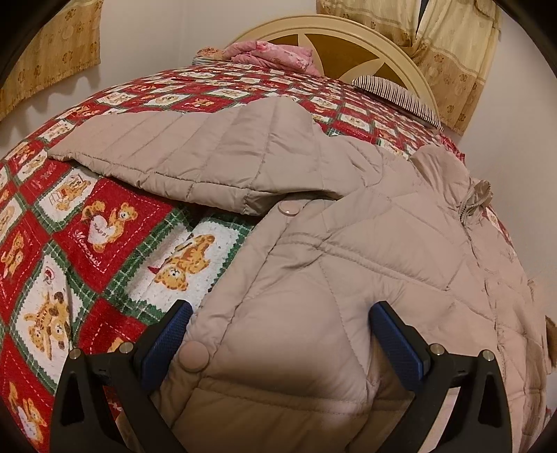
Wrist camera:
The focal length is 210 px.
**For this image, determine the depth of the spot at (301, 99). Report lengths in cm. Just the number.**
44

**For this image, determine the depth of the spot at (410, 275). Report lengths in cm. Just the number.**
13

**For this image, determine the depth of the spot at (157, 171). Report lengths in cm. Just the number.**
15

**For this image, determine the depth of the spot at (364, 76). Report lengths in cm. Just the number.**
91

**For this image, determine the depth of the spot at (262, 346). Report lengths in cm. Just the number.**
9

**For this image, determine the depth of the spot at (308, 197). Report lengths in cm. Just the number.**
15

